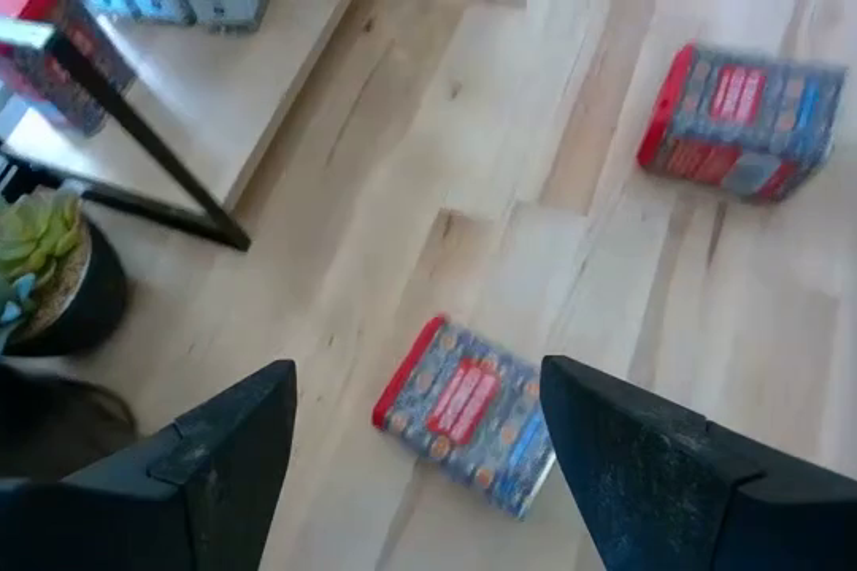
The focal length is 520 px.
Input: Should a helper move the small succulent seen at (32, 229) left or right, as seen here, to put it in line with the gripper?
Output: right
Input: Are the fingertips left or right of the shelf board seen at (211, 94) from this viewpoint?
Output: right
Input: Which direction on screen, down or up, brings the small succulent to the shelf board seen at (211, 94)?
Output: up
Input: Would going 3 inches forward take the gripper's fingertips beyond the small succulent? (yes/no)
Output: No.
